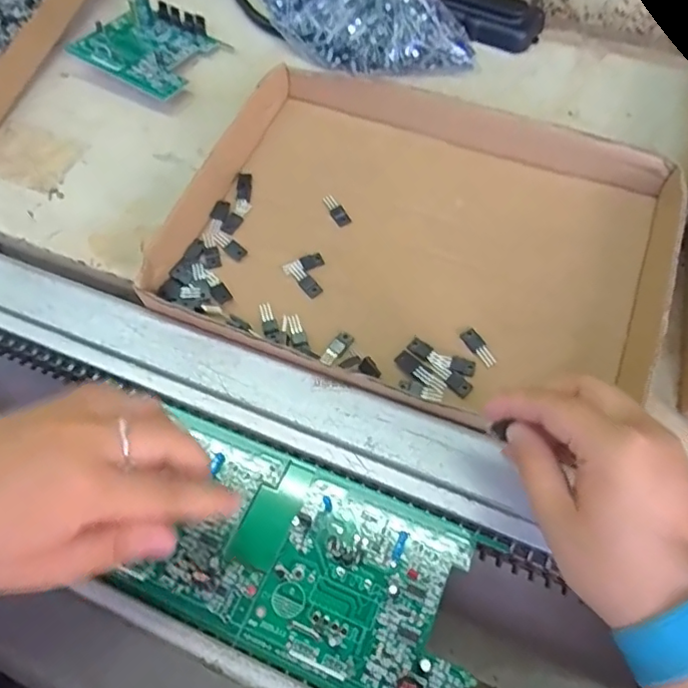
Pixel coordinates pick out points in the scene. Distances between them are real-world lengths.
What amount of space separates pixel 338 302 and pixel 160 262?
0.392ft

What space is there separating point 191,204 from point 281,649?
0.277m

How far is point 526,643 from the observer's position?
36.5 cm

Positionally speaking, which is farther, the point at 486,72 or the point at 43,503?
the point at 486,72

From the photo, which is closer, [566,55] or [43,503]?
[43,503]

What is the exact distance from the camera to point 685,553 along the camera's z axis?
20.6 centimetres

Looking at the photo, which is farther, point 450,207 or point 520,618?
point 450,207

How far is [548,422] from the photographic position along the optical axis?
241mm

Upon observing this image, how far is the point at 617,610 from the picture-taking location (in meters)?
0.209

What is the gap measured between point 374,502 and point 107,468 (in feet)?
0.465

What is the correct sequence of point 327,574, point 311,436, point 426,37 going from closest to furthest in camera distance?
point 327,574 < point 311,436 < point 426,37

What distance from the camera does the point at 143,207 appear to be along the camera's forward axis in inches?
17.08

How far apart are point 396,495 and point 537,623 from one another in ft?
0.487

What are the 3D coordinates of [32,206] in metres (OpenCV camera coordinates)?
(-0.240, -0.106, 0.442)

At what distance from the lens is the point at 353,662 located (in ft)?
0.882

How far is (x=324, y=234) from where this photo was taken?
40.7 cm

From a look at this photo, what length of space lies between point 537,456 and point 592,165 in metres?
0.259

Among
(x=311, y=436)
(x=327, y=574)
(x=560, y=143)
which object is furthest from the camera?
(x=560, y=143)

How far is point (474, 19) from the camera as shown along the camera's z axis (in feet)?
1.661

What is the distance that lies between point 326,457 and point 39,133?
1.258 ft

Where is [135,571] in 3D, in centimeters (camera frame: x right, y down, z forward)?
(-10.5, 11.4, 29.0)

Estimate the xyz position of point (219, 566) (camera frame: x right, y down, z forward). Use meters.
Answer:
(-0.063, 0.113, 0.292)

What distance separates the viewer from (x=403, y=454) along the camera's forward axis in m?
0.312
